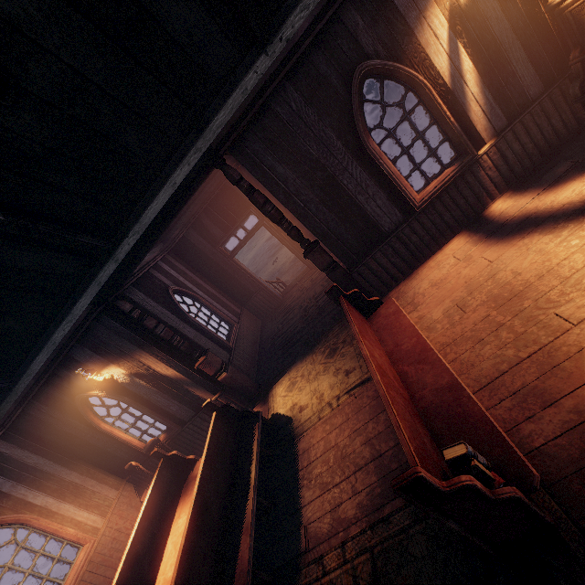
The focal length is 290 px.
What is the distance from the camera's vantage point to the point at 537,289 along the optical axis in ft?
11.2

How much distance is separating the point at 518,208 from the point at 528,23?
2.47m

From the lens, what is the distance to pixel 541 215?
4.05m

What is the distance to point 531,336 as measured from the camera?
123 inches

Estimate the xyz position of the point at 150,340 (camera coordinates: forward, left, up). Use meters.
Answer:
(5.97, 2.90, -0.98)

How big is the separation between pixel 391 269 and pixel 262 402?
3984 mm

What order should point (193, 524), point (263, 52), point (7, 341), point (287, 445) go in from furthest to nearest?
point (7, 341) > point (287, 445) > point (263, 52) > point (193, 524)

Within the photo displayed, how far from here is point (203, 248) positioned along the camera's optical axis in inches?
361

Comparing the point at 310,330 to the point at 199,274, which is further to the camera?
the point at 199,274

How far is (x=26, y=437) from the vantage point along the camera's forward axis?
22.1 ft

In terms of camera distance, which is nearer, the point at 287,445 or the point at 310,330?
the point at 287,445

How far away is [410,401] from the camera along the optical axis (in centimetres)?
304

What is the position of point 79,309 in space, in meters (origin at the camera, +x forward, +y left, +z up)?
(5.40, 3.92, -0.31)

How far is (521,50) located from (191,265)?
873cm

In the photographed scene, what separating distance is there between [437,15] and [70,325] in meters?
7.69

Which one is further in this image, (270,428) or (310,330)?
(310,330)

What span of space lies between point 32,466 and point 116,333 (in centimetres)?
387

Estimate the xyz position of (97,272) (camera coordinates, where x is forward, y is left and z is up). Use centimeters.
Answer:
(530, 354, 36)

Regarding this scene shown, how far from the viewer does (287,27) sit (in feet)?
12.6

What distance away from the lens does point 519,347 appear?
313cm

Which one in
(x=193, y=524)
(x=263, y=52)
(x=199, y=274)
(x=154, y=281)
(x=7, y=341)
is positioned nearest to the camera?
(x=193, y=524)

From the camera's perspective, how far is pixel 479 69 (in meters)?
4.21

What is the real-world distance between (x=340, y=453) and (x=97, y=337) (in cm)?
501
